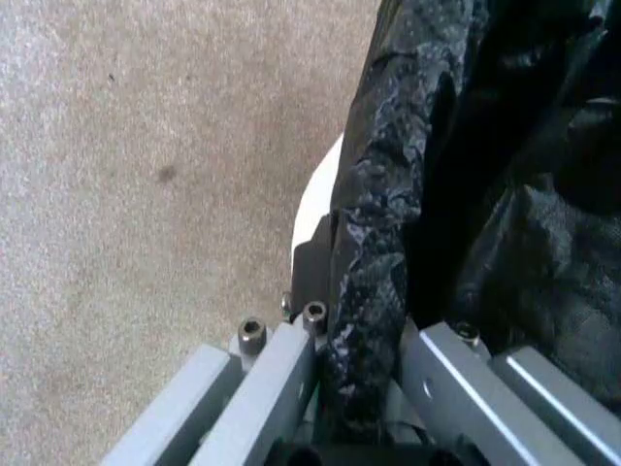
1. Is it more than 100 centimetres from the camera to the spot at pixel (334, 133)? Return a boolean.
false
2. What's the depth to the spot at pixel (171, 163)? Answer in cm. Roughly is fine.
34 centimetres
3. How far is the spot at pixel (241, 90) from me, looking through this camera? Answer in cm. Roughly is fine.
37 centimetres
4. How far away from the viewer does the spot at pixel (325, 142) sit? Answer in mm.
409 millimetres
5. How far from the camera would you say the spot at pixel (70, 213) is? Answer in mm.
307 millimetres
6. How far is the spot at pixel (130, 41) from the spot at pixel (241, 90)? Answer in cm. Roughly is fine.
12 centimetres
